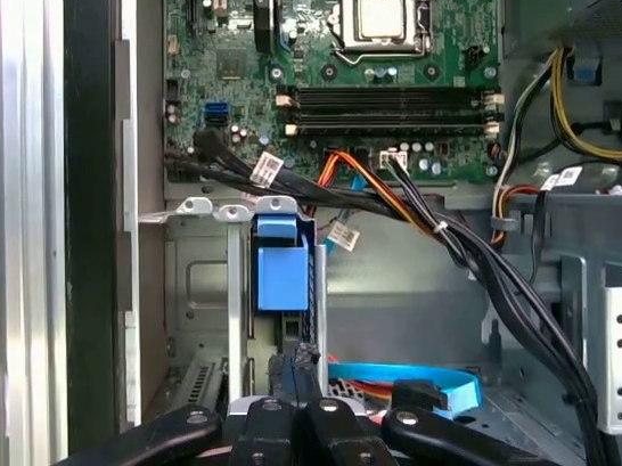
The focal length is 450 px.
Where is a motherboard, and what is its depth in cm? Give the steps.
Location: (324, 35)
Edge pixels: (166, 51), (498, 51)
Apparent size = 498 − 166 = 332 px
Real size ≈ 24.4 cm
Depth = focal length × real size / apparent size = 450 × 24.4 / 332 = 33.1 cm
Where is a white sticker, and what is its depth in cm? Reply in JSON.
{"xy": [266, 172], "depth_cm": 26.0}
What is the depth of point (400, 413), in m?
0.11
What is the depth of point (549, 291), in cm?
33.4
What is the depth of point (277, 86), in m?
0.31
